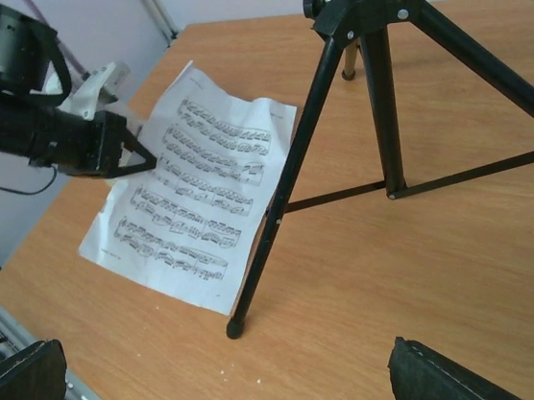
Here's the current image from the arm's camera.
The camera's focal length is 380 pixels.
Question: Would the white printed sheet-music page mostly fit inside a crop of the image's right half?
Answer: no

Question: To reach the white printed sheet-music page from the image centre, should the gripper move towards or away from the image's left edge?
Answer: towards

